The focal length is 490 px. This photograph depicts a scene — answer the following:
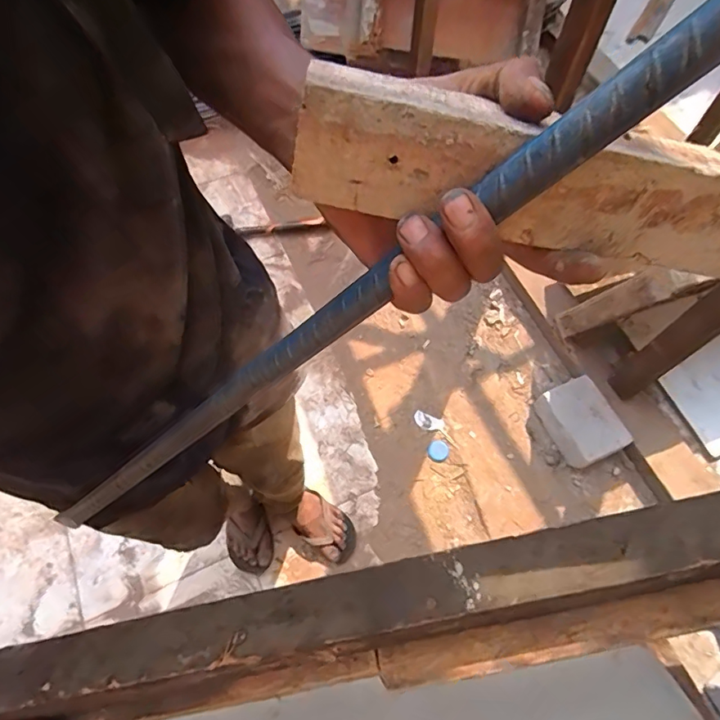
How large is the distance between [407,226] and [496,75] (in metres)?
0.08

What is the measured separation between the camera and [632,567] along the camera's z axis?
1.129 ft

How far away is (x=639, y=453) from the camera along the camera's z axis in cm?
123.2

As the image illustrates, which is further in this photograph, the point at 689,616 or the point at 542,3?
the point at 542,3

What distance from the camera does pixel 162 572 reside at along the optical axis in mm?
1189

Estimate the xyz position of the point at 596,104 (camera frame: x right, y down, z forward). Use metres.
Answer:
(0.090, -0.098, 0.187)

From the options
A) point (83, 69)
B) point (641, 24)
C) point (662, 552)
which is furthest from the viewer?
point (641, 24)

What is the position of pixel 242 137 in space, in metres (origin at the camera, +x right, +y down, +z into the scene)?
(-0.421, -0.800, 1.758)

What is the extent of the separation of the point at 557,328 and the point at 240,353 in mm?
1097

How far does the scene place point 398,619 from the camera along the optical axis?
353 mm

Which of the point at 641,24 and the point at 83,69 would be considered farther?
the point at 641,24

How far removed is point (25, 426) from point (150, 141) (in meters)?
0.24

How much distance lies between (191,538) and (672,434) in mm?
1184

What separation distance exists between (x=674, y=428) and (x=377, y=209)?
1.35 m

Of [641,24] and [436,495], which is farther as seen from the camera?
[641,24]

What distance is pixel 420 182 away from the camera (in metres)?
0.23

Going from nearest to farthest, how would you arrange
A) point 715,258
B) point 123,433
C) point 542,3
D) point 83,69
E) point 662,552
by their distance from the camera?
1. point 83,69
2. point 715,258
3. point 662,552
4. point 123,433
5. point 542,3

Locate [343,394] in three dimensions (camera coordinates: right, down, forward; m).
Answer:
(-0.047, 0.097, 1.367)

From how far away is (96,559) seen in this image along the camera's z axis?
1.20m

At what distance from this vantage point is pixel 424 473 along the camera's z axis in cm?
127.7

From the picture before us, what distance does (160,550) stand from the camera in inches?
47.94

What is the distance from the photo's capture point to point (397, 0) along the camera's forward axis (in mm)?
1485

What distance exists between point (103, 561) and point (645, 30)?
2.60 metres
